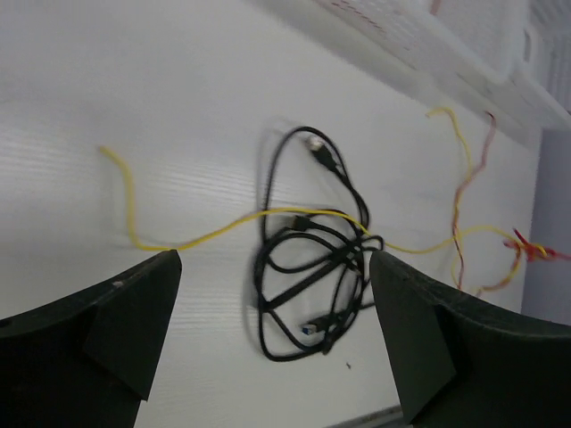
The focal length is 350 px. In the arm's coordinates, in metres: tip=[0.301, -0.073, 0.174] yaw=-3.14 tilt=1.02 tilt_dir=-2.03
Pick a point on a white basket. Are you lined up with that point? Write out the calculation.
White basket: pixel (444, 37)
Where the gripper would land if it went straight down: (160, 235)
Gap right in the image ≈ 0.238 m
Gap up in the image ≈ 0.185 m
Image right, in the arm's axes = (cos(yaw), sin(yaw)) = (cos(-3.14), sin(-3.14)) = (-1.000, -0.002)
Image up, in the arm's axes = (-sin(yaw), cos(yaw)) = (0.002, -1.000)
Move = gap right * image right + gap up * image up = 0.238 * (-1.000, -0.002) + 0.185 * (0.002, -1.000) = (-0.238, -0.185) m
Goal = tip + move = (0.301, -0.073) + (-0.238, -0.185) = (0.063, -0.258) m
Length of the move = sqrt((-0.238)^2 + (-0.185)^2) = 0.301 m
Lined up (within 0.02 m)? 0.301 >= 0.02, so no
